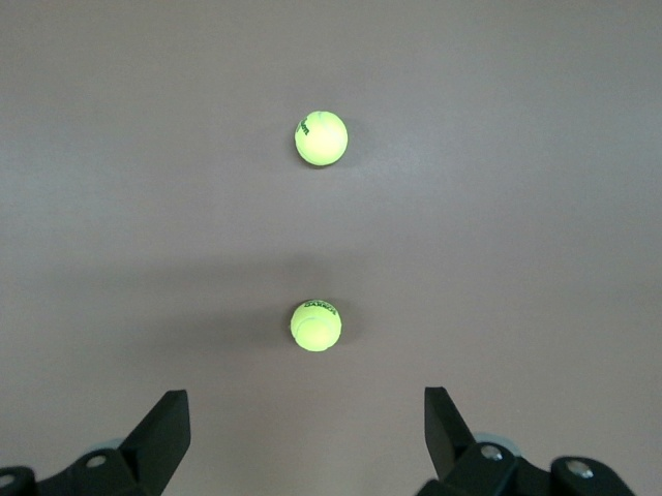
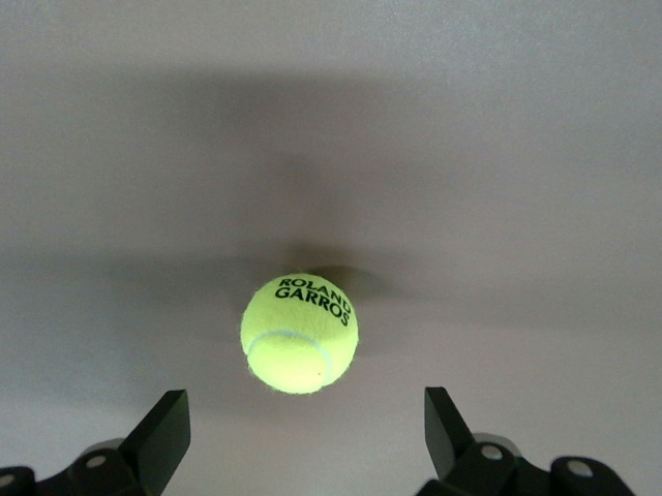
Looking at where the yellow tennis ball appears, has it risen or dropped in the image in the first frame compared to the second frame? risen
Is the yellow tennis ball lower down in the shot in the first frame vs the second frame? no
